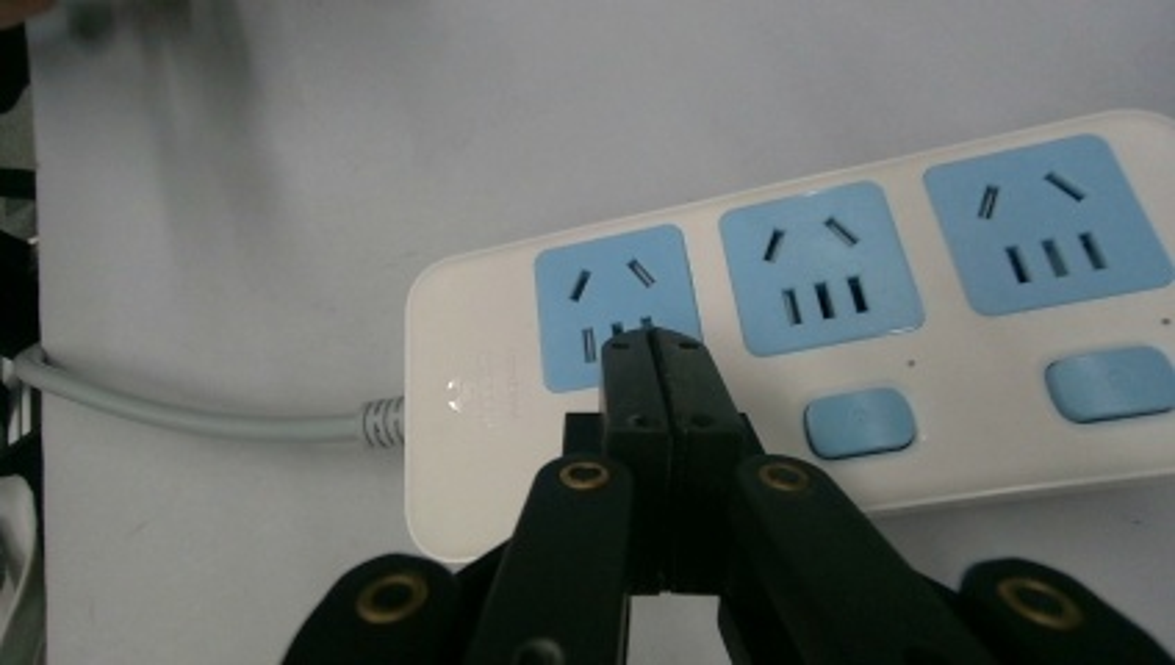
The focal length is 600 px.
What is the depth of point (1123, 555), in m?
0.12
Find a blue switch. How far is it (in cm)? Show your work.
Position in the image: (1107, 383)
Opposite edges: (1106, 353), (1116, 416)
Apparent size = √((1116 − 1106)² + (416 − 353)²) = 64 px
Real size ≈ 1.1 cm
Depth = focal length × real size / apparent size = 600 × 1.1 / 64 = 10.3 cm
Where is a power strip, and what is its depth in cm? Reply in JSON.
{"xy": [924, 297], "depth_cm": 11.6}
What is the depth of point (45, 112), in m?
0.26
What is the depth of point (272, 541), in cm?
16.3
